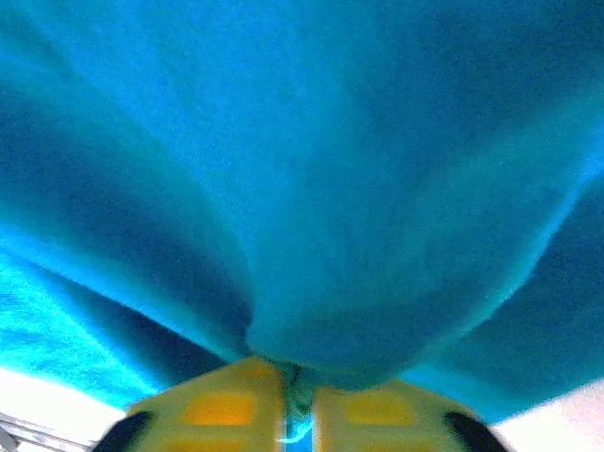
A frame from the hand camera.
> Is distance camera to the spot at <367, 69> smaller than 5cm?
no
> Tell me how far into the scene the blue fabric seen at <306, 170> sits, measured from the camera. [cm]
8.1
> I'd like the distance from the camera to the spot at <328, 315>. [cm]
8.7
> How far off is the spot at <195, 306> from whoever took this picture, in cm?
10.5
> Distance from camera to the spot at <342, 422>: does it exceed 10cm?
no
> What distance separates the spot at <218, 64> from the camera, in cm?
7.2
